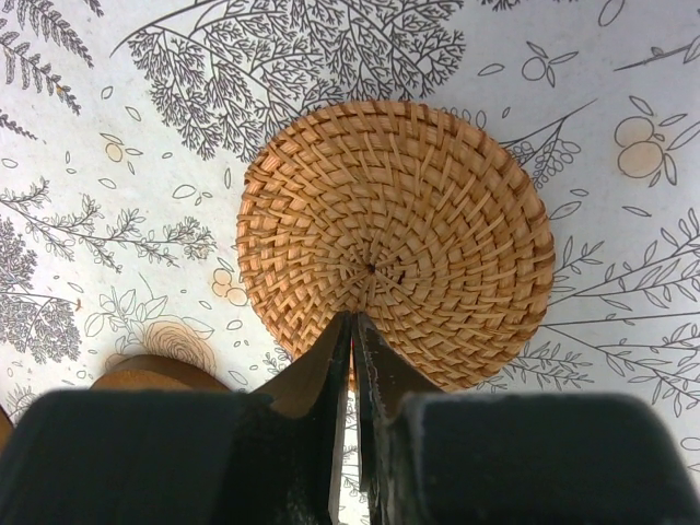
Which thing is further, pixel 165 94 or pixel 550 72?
pixel 165 94

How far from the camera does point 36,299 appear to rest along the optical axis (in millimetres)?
213

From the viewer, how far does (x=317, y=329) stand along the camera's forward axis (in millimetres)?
157

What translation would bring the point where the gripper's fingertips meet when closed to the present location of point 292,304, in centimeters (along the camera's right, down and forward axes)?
(-2.2, -0.5, 0.7)

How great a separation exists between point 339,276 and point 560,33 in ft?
0.306

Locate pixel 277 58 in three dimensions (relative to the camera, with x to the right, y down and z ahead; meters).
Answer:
(-0.023, -0.064, 0.130)

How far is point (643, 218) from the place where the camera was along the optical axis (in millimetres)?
117

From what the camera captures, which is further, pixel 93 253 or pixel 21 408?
pixel 21 408

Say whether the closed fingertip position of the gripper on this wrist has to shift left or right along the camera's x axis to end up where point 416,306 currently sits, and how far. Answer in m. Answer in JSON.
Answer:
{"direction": "right", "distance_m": 0.021}

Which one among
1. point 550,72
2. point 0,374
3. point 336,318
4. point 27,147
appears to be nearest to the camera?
point 550,72

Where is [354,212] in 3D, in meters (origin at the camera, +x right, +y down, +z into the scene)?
(0.000, -0.017, 0.137)

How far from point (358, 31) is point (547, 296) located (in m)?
0.094

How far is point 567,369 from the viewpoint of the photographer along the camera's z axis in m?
0.142

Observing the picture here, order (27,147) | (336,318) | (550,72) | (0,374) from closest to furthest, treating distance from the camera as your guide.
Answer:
(550,72) → (336,318) → (27,147) → (0,374)

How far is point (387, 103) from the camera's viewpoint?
0.122 metres

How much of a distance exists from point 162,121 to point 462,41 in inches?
4.09

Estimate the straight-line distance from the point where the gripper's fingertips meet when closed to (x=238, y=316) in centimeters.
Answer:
5.4

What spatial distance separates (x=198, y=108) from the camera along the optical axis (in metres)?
0.144

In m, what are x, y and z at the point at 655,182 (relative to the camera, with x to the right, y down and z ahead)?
(0.080, -0.023, 0.113)

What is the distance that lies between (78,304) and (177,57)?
0.434 feet

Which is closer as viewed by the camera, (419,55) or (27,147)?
(419,55)

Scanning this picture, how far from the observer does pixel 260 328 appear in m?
0.175

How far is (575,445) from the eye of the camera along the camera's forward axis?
0.102ft

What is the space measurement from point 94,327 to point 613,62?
0.759ft

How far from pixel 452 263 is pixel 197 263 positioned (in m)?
0.101

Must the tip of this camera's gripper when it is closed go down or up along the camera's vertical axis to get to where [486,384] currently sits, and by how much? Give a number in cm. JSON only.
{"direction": "down", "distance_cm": 2.3}

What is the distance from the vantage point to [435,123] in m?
0.118
